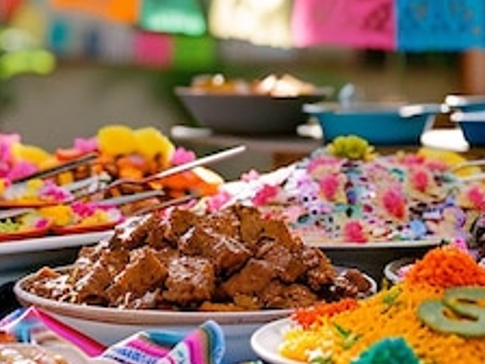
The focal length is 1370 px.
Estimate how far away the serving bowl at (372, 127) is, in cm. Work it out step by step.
Endpoints: (304, 109), (441, 111)
Actual size ≈ 27.5 cm
Apparent size = sqrt((441 - 304)^2 + (111 - 109)^2) = 137 px
Depth = focal length * actual size / apparent size = 1370 * 27.5 / 137 = 275.0 cm
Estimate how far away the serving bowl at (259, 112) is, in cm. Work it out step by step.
Endpoints: (174, 92), (324, 99)
Actual size ≈ 35.6 cm
Apparent size = sqrt((324 - 174)^2 + (99 - 92)^2) = 150 px
Depth = focal length * actual size / apparent size = 1370 * 35.6 / 150 = 325.1 cm
